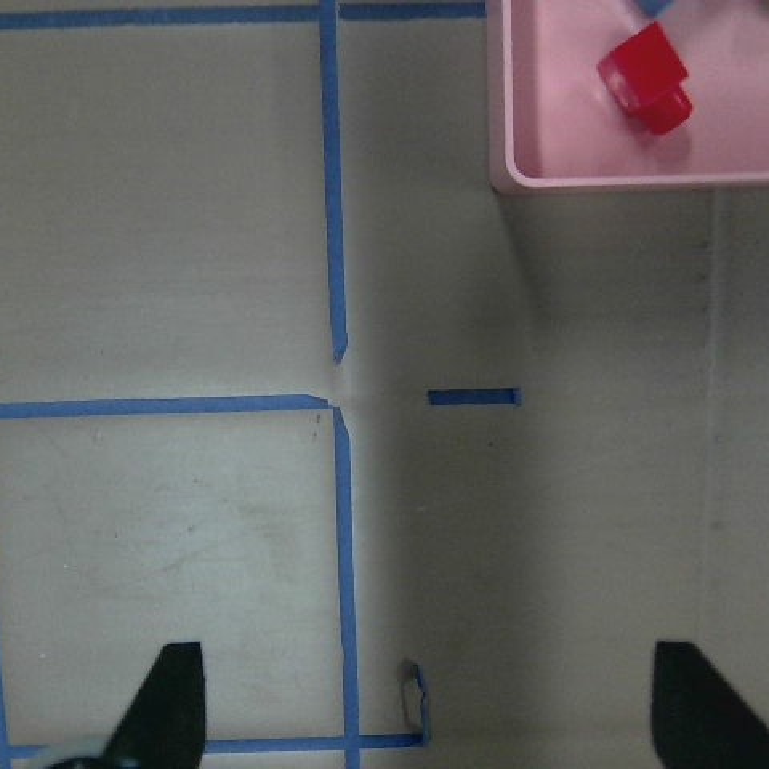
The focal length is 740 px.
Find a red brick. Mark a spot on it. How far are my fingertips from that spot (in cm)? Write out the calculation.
Where the fingertips would meet: at (433, 653), depth ≈ 16.0 cm
Red brick: at (643, 76), depth ≈ 42.3 cm
Ahead = object depth - fingertip depth = 42.3 - 16.0 = 26.3 cm
Right of the fingertips ≈ 13.9 cm
Down from the fingertips ≈ -23.4 cm
Distance = √(ahead² + right² + down²) = √(26.3² + 13.9² + (-23.4)²) = 37.8 cm
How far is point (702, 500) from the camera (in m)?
0.49
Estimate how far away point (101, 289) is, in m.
0.47
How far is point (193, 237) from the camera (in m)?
0.46
